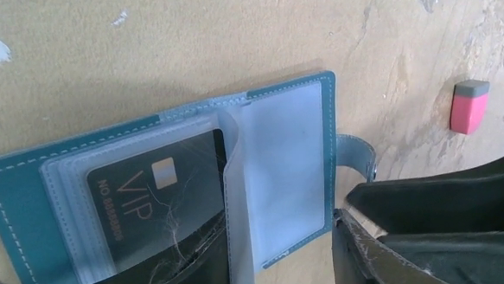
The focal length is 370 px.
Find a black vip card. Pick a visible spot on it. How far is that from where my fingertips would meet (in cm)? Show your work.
Where the fingertips would meet: at (285, 217), depth: about 14.8 cm
Black vip card: at (155, 190), depth: about 14.0 cm
Forward = object depth - fingertip depth = 14.0 - 14.8 = -0.8 cm
Right of the fingertips: about -4.9 cm
Down from the fingertips: about -1.1 cm
Distance = sqrt(forward^2 + right^2 + down^2) = sqrt((-0.8)^2 + (-4.9)^2 + (-1.1)^2) = 5.1 cm
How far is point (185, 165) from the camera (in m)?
0.147
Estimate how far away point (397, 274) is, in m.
0.080
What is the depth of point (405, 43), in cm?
27.8
